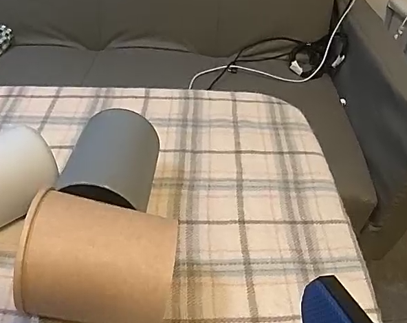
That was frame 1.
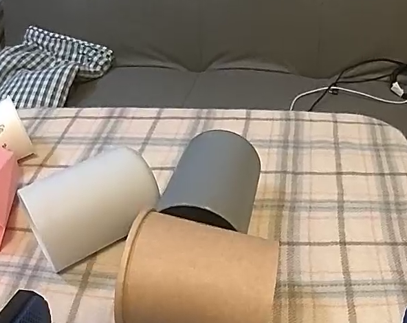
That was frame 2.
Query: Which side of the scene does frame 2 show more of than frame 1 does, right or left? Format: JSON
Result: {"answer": "left"}
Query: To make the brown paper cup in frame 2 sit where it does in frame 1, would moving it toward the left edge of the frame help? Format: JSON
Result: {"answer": "yes"}
